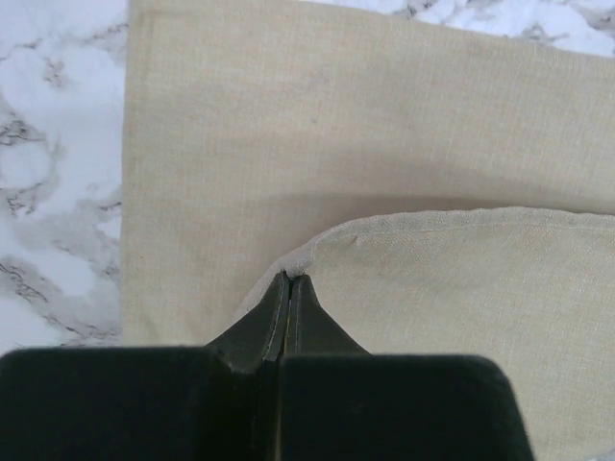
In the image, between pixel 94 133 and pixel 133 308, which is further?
pixel 133 308

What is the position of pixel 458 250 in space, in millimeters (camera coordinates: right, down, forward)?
(84, 9, 212)

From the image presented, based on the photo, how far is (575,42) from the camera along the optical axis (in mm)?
191

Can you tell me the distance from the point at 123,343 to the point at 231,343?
21.8 centimetres

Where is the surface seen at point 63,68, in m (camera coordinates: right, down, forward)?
(-0.142, -0.096, 0.214)

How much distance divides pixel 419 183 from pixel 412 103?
0.044 meters

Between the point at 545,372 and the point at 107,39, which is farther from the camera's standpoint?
the point at 545,372

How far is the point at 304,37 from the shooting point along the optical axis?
200mm

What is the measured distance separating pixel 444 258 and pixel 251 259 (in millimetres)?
115

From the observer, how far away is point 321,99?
0.207 metres

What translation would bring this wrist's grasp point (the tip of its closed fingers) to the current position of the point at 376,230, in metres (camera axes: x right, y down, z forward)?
(0.043, -0.022, 0.058)

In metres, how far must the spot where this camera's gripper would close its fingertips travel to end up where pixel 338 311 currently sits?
0.087

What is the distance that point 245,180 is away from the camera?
0.728 feet

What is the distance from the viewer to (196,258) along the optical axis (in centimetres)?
23.8

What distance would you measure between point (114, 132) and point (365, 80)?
0.488 feet

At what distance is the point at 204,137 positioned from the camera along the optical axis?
0.217 meters

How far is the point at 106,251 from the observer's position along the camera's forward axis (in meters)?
0.242

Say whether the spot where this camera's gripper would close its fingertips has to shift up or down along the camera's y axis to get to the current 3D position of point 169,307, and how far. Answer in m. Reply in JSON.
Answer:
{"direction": "down", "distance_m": 0.029}

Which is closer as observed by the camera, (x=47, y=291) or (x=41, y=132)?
(x=41, y=132)

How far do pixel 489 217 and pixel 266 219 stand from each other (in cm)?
12.7

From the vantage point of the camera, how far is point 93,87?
0.215 metres

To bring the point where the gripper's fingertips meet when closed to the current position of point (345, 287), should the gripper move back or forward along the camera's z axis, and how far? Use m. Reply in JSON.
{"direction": "forward", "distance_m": 0.074}

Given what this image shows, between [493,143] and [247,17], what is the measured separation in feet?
0.492

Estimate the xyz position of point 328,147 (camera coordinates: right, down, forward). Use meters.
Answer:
(0.010, -0.050, 0.213)

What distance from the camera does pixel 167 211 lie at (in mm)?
231
